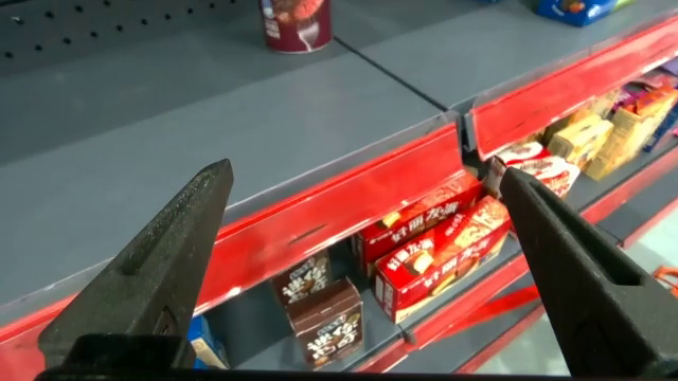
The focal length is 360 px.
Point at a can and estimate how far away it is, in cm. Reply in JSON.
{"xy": [298, 21], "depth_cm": 31.3}
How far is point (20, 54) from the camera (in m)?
0.342
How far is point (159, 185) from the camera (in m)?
0.228
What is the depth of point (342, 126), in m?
0.256
